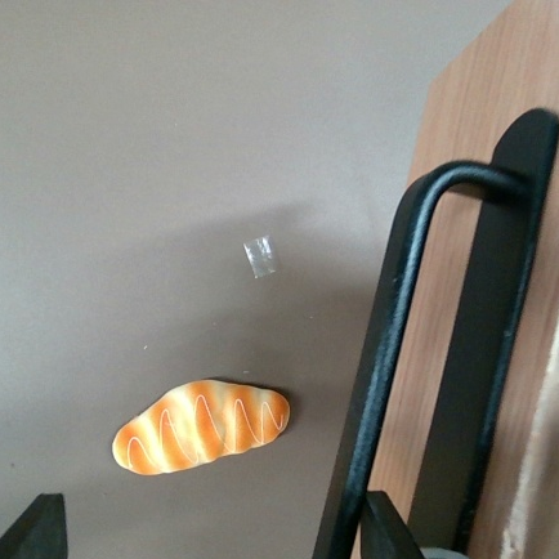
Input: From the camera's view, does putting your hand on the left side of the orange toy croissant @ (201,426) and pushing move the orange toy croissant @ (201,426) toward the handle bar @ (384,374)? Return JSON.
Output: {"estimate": "yes"}
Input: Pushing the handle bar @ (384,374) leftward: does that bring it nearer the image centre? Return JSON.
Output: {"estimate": "yes"}
